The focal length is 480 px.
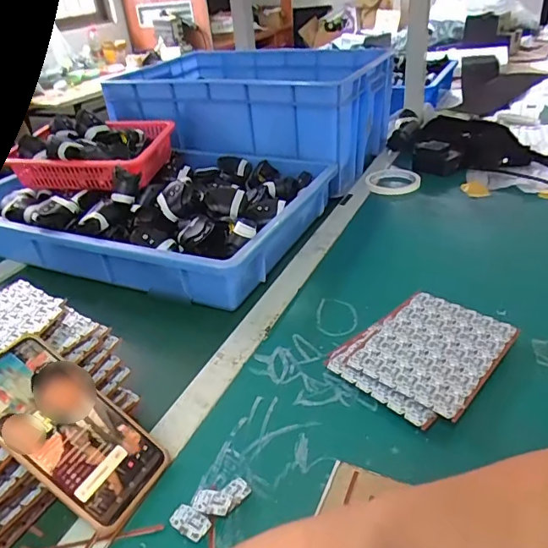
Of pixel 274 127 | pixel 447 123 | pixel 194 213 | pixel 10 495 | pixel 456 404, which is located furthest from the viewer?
pixel 447 123

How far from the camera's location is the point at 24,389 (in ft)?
1.26

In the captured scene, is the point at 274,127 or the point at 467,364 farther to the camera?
the point at 274,127

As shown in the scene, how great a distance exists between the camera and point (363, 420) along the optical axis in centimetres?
43.2

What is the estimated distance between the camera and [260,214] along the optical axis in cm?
69.7

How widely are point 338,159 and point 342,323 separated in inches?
16.13

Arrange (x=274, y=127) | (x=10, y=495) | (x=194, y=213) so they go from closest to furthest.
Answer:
(x=10, y=495) < (x=194, y=213) < (x=274, y=127)

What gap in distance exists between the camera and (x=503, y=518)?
26.4 centimetres

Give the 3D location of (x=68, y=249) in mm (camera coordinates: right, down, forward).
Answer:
(-291, -35, 679)

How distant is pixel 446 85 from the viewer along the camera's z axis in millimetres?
1454

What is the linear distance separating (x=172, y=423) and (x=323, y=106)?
0.58 metres

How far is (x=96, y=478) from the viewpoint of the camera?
0.37m

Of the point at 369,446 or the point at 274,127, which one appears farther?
the point at 274,127

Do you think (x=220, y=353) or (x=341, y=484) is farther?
(x=220, y=353)

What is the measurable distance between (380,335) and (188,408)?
0.686 ft

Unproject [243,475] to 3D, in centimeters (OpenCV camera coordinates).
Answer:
(-2.5, 16.7, 39.6)

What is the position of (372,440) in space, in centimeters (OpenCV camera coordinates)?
(8.5, 14.3, 41.2)

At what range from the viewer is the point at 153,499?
0.38 m

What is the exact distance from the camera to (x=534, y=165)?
86.5cm

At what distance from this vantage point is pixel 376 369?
458mm

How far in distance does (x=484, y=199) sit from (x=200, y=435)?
0.61 m

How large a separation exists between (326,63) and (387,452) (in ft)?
3.04

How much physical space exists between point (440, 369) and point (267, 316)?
0.21 meters
